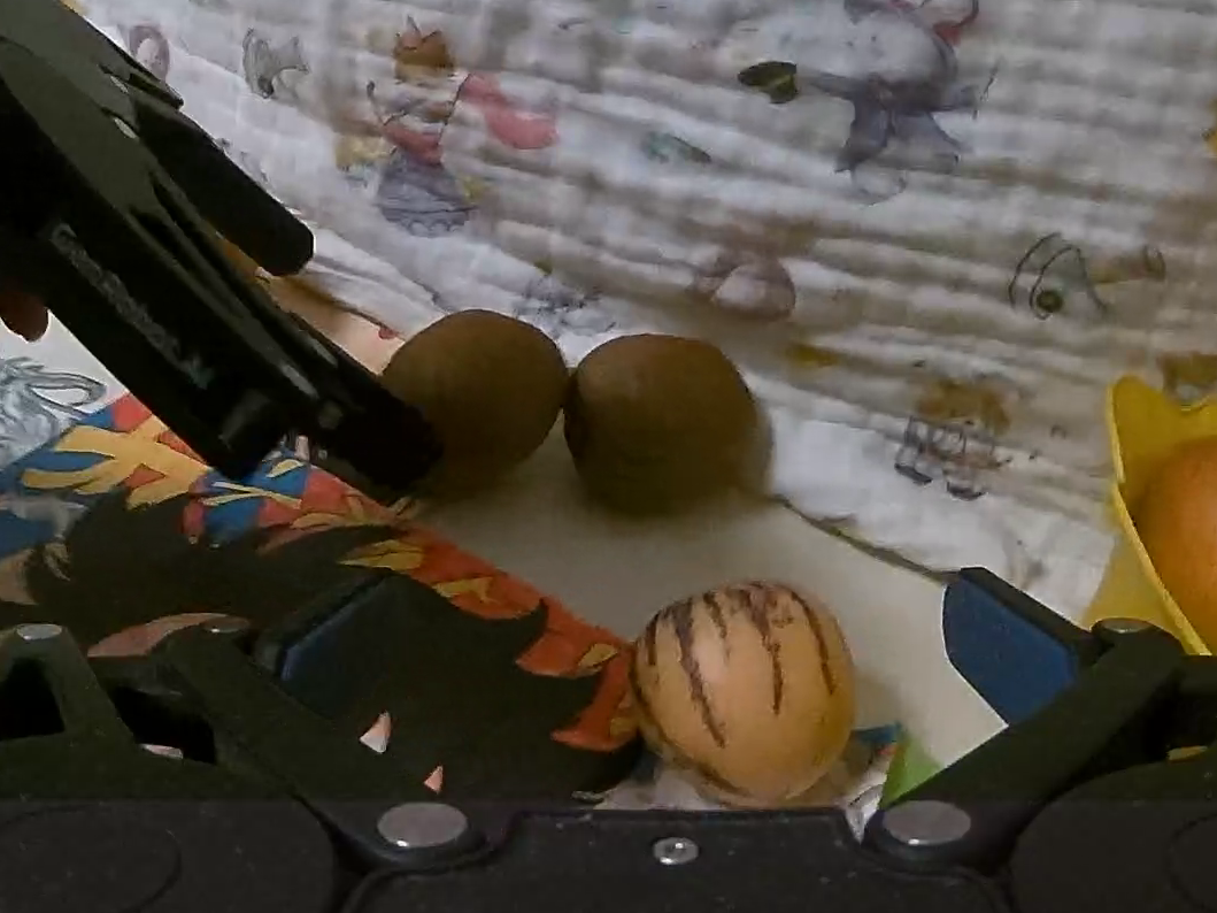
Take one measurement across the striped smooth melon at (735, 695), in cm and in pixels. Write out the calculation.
Real size ~ 5.0 cm
Opposite edges: (635, 701), (856, 688)
Size in pixels = sqrt((856 - 635)**2 + (701 - 688)**2) = 221 px
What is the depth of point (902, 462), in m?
0.296
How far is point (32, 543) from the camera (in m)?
0.189
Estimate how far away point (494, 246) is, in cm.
31.2
